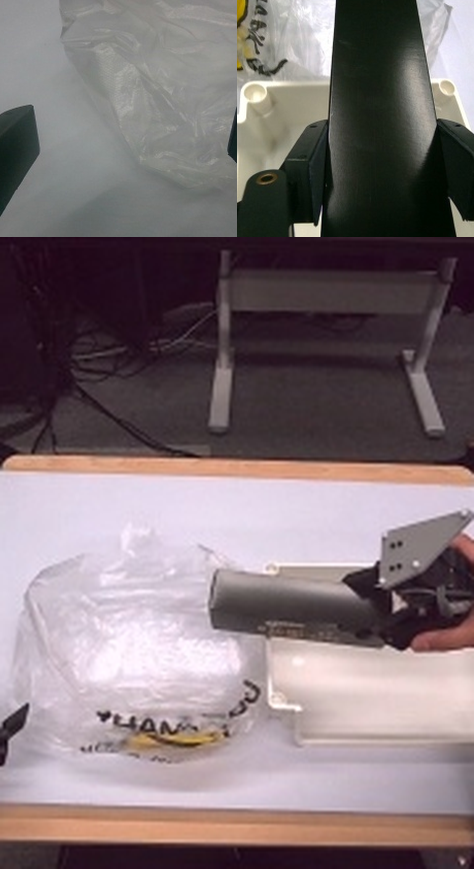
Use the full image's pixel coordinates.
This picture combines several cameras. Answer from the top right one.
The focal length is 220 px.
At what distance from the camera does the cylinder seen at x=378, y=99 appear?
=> 9.4 centimetres
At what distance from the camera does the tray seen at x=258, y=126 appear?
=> 19.5 centimetres
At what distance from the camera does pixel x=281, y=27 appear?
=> 27.6 centimetres
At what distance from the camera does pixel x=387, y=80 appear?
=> 9.7 centimetres
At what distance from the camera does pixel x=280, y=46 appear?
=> 27.0 centimetres
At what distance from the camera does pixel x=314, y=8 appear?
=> 32.0 centimetres
